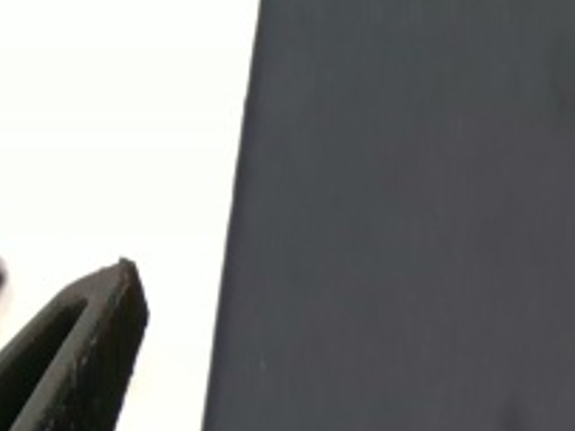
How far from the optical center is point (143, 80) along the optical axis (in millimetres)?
1456

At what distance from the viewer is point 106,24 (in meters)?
1.506

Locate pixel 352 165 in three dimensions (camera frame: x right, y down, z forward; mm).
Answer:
(33, -23, 458)

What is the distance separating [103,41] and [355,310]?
1141 millimetres

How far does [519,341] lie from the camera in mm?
407

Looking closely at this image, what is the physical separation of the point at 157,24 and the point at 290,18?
3.304ft

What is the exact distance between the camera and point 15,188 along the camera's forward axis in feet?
5.048

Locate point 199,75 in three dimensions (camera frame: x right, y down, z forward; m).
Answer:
(-0.121, -0.200, 1.411)

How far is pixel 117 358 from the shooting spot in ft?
0.387

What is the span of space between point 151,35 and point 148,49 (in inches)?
0.85

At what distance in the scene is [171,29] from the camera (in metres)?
1.446

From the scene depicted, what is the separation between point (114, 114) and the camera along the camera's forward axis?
1471 millimetres

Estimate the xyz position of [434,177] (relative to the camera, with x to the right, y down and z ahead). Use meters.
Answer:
(0.071, -0.018, 0.438)

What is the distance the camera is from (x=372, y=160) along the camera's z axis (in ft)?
1.489

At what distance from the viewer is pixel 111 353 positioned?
0.383 ft

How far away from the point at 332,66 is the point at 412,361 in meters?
0.153
